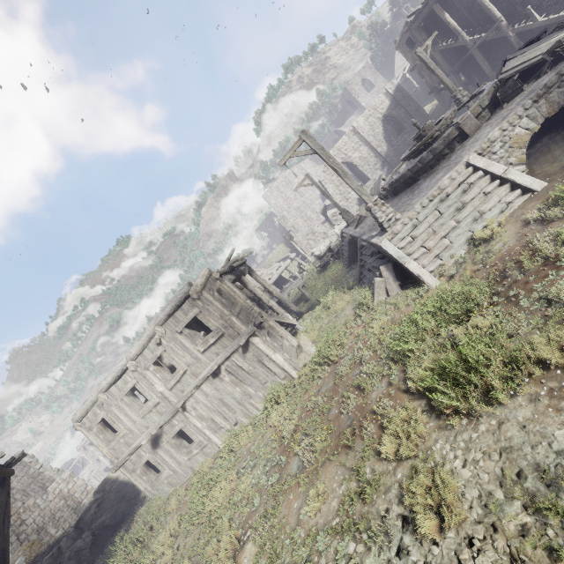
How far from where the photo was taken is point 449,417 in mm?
4715

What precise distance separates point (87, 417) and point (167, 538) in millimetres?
6606

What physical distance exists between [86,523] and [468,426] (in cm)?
2277

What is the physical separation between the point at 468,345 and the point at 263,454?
264 inches

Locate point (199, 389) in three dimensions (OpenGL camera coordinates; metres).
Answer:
(-3.41, -4.43, -11.66)

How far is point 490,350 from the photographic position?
15.6 ft

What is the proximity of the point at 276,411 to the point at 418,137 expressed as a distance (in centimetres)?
1428

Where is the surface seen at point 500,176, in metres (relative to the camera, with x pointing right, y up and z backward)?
(6.44, 3.11, -8.33)

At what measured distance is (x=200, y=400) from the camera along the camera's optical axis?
11.8 m

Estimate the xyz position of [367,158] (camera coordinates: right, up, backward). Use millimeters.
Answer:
(10169, 14654, -33375)

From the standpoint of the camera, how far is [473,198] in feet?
28.8

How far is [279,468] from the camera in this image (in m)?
7.38

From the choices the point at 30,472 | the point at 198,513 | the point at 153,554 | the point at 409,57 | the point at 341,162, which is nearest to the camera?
the point at 198,513

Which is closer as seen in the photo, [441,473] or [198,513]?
[441,473]

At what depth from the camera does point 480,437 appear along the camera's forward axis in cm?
409

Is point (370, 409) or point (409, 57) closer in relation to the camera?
point (370, 409)

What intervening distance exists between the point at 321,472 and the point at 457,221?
7981mm

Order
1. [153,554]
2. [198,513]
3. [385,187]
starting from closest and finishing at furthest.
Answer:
[198,513], [153,554], [385,187]

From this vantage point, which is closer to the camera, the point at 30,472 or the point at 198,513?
the point at 198,513

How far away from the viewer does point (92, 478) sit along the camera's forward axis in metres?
47.9

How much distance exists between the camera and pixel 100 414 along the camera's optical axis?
41.1ft

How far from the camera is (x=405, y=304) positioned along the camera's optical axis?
8.77m

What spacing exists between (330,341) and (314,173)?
4865 cm
